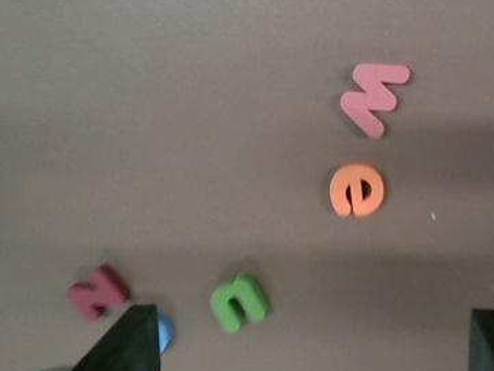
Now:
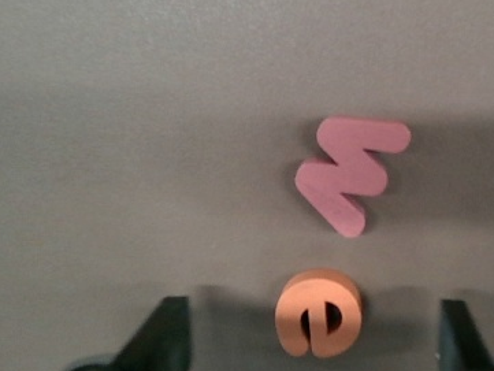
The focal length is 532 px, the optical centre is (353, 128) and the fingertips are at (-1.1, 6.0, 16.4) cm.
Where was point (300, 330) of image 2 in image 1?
[345, 198]
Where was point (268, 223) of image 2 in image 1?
[324, 133]
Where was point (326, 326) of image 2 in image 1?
[362, 195]
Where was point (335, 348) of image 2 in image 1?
[368, 209]
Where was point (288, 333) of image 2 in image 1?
[338, 200]
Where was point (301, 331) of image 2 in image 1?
[346, 199]
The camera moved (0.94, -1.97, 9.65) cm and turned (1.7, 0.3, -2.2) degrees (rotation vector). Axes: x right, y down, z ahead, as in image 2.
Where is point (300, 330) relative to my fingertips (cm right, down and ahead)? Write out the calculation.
Same point in image 1: (345, 198)
Lens distortion: small
Without the rotation = (345, 198) rotated by (-1.7, -0.3, 2.2) degrees = (339, 214)
Shift in y = 214 − 330 = -116 px
Pixels from centre = 214 − 128 = 86 px
Depth = (focal length × move down − pixels from centre × move ahead) ÷ shift = (532 × (-1.97) − 86 × 9.65) ÷ (-116) = (-1048.04 − 829.9) ÷ (-116) = -1877.94 ÷ (-116) = 16.2 cm
Right of the camera = (x − centre x) × depth ÷ focal length = (300 − 353) × 16.2 ÷ 532 = -1.6 cm
Down from the camera = (y − centre y) × depth ÷ focal length = (330 − 128) × 16.2 ÷ 532 = 6.2 cm
Offset = (right, down, depth) − fingertips = (-1.6, 6.2, 16.2) − (-1.1, 6.0, 16.4) = (-0.5, 0.2, -0.2) cm
Is that point where the fingertips would close? yes
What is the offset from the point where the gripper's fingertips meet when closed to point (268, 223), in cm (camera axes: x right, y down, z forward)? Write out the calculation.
Same point in image 1: (324, 133)
Lens distortion: small
Without the rotation = (324, 133) rotated by (-1.7, -0.3, 2.2) degrees = (321, 148)
Shift in y = 148 − 223 = -75 px
Pixels from centre = 148 − 128 = 20 px
Depth = (focal length × move down − pixels from centre × move ahead) ÷ shift = (532 × (-1.97) − 20 × 9.65) ÷ (-75) = (-1048.04 − 193) ÷ (-75) = -1241.04 ÷ (-75) = 16.5 cm
Right of the camera = (x − centre x) × depth ÷ focal length = (268 − 353) × 16.5 ÷ 532 = -2.6 cm
Down from the camera = (y − centre y) × depth ÷ focal length = (223 − 128) × 16.5 ÷ 532 = 2.9 cm
Offset = (right, down, depth) − fingertips = (-2.6, 2.9, 16.5) − (-1.1, 6.0, 16.4) = (-1.5, -3.1, 0.1) cm
Is that point where the fingertips would close? no
